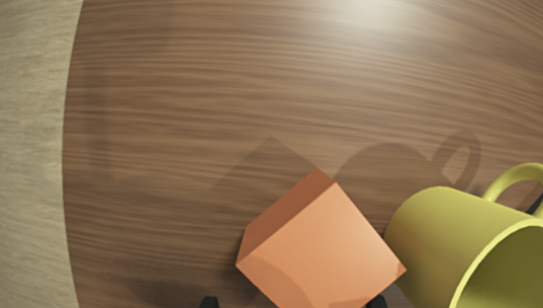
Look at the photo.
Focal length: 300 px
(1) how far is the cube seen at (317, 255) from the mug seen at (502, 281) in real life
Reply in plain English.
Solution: A straight line from the mug seen at (502, 281) to the cube seen at (317, 255) would be 12.8 cm long.
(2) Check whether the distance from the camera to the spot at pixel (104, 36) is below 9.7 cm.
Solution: No
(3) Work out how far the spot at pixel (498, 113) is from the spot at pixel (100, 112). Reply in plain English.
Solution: Between the spot at pixel (498, 113) and the spot at pixel (100, 112), the distance is 27.2 cm.
